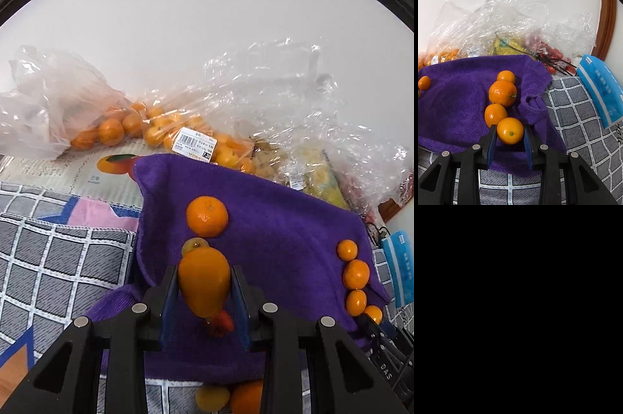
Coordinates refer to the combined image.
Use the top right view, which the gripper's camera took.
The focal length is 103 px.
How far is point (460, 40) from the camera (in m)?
0.259
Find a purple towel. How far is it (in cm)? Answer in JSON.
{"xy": [458, 91], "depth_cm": 19.5}
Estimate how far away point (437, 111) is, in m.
0.163
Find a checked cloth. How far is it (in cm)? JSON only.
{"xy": [583, 121], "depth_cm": 13.9}
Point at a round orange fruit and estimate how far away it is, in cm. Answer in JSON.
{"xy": [510, 130], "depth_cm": 10.1}
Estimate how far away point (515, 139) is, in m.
0.100
